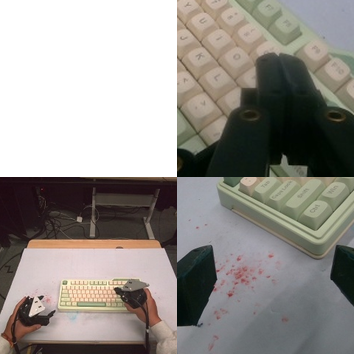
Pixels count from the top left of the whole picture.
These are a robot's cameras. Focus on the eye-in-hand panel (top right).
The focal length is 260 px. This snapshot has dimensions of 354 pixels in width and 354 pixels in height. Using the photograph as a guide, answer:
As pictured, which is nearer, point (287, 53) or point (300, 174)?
point (300, 174)

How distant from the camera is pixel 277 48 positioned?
0.170 meters

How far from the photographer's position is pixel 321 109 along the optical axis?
76 millimetres

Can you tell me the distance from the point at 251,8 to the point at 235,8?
14mm

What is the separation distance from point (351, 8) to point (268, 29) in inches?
5.10

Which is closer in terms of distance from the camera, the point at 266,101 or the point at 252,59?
the point at 266,101

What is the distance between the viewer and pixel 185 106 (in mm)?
142

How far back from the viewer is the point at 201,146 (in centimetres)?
13.4

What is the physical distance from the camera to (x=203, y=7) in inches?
7.24

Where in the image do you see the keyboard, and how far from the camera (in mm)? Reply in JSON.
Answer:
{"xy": [184, 45], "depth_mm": 161}

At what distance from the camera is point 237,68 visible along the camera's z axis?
16.1 cm

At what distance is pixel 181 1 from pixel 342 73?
12.4cm

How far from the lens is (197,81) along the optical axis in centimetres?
15.7

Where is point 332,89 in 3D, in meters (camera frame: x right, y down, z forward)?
(0.043, 0.000, 0.167)

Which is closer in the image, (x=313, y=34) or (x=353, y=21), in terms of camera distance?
(x=313, y=34)

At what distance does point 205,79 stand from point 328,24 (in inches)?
5.86

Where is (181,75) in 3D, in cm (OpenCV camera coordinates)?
(-5.0, -0.8, 15.0)

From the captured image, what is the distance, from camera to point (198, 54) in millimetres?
160
